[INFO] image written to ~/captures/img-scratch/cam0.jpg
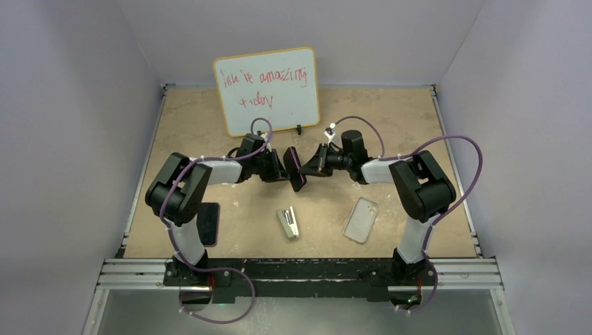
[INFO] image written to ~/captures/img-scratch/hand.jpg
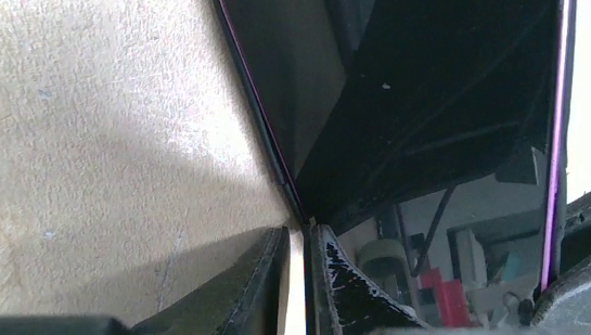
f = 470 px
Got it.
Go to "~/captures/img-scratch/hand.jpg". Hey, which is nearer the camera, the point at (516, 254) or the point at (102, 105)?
point at (102, 105)

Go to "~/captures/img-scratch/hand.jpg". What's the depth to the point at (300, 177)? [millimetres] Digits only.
140

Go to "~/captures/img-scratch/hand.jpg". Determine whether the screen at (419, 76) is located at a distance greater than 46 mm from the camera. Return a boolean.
true

